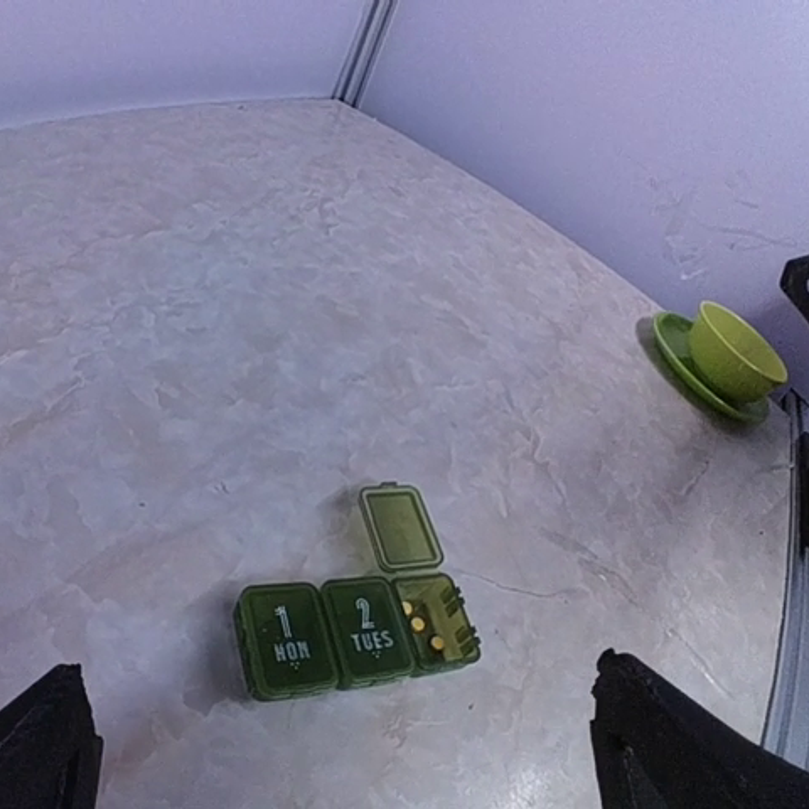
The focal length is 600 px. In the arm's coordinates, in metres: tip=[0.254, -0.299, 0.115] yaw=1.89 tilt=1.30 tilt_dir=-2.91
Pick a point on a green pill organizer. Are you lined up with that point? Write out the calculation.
Green pill organizer: pixel (373, 631)
Spot straight below the gripper: (240, 796)
Gap right in the picture ≈ 0.039 m
Gap up in the picture ≈ 0.057 m
Picture right, in the arm's axes = (cos(yaw), sin(yaw)) = (cos(1.89), sin(1.89)) = (-0.314, 0.949)
Picture up, in the arm's axes = (-sin(yaw), cos(yaw)) = (-0.949, -0.314)
Move = gap right × picture right + gap up × picture up = 0.039 × (-0.314, 0.949) + 0.057 × (-0.949, -0.314) = (-0.066, 0.019) m
Target = tip + move = (0.254, -0.299) + (-0.066, 0.019) = (0.188, -0.280) m
Distance to move = √((-0.066)² + 0.019²) = 0.069 m
Lined up (within 0.02 m)? 0.069 ≥ 0.02, so no
